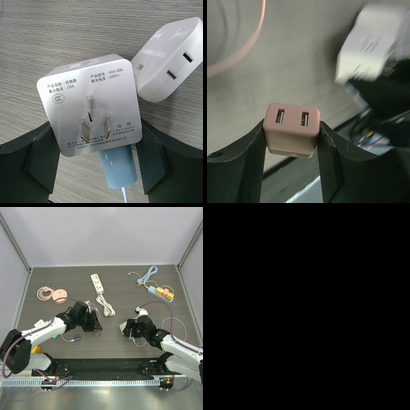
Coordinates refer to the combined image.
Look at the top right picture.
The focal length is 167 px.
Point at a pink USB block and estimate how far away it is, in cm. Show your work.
Pixel: (292, 127)
Endpoints: (263, 126), (317, 133)
Size in pixels = √((317 - 263)² + (133 - 126)²) = 54 px
Physical size ≈ 4.0 cm
Distance = focal length · physical size / size in pixels = 167 · 4.0 / 54 = 12.4 cm
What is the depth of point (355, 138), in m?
0.451
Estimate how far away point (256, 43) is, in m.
0.185
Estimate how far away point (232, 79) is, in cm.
18.4
